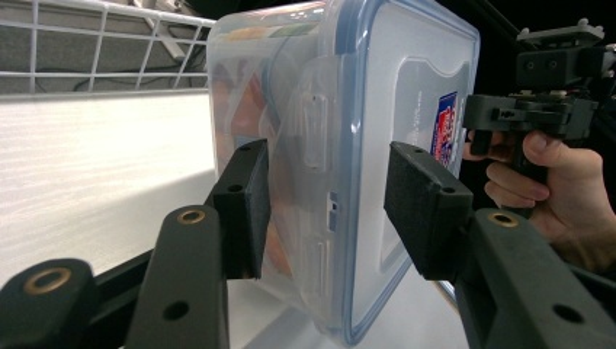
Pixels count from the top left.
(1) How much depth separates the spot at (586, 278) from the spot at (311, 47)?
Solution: 1.6 inches.
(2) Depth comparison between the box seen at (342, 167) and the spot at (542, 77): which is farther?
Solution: The spot at (542, 77).
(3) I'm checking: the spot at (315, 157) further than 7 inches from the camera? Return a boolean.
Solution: False
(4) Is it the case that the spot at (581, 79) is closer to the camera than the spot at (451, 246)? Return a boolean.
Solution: False
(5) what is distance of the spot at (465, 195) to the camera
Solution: 3.1 inches.
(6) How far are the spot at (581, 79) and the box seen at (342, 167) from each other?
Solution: 10.2 inches.
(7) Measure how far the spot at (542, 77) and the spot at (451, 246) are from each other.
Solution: 10.2 inches.
